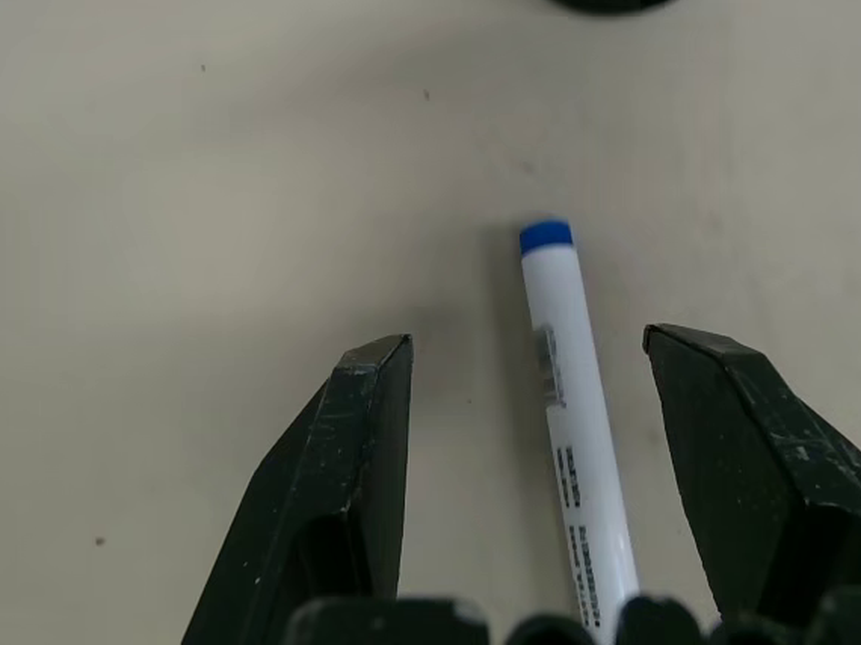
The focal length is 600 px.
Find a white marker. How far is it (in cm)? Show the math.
Position in the image: (589, 490)
Edges: (549, 437), (607, 427)
Size in pixels = √((607 − 549)² + (437 − 427)²) = 59 px
Physical size ≈ 1.3 cm
Depth = focal length × physical size ÷ size in pixels = 600 × 1.3 ÷ 59 = 13.2 cm
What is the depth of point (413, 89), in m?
0.166
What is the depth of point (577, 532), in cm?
12.9
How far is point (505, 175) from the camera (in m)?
0.158
